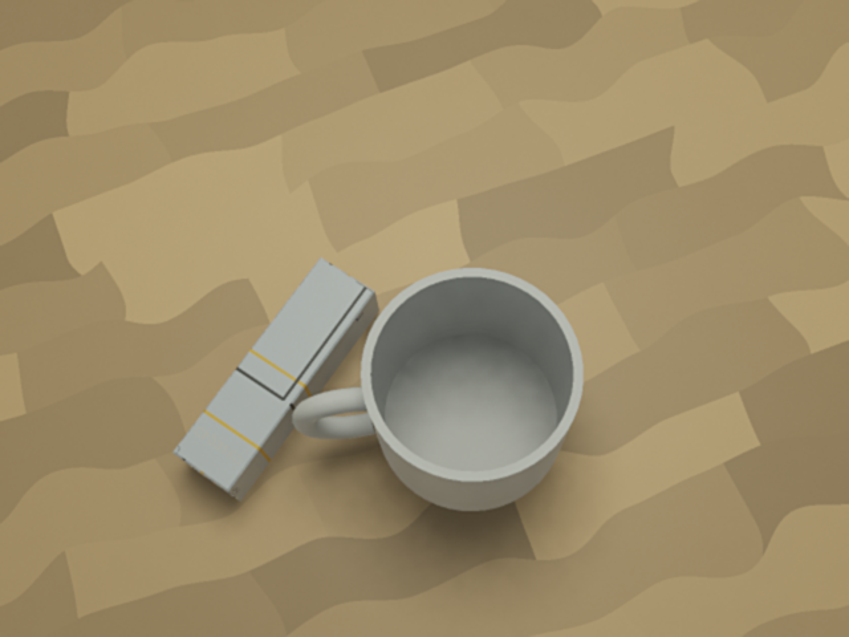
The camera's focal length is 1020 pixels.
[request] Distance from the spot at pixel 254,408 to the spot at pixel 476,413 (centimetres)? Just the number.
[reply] 10
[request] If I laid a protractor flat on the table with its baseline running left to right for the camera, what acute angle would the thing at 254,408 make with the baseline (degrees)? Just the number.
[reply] 56
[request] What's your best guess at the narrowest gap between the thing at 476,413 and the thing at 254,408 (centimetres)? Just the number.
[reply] 1
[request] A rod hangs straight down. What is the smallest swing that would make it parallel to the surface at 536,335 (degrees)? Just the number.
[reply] 0
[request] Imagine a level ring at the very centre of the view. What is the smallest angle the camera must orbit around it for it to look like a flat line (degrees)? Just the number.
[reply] 70
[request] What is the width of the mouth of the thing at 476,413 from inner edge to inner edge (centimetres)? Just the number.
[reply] 8
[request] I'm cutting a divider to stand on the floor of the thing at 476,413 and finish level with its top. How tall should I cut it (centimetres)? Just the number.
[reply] 7
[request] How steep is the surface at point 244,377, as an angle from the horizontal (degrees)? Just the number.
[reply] 0
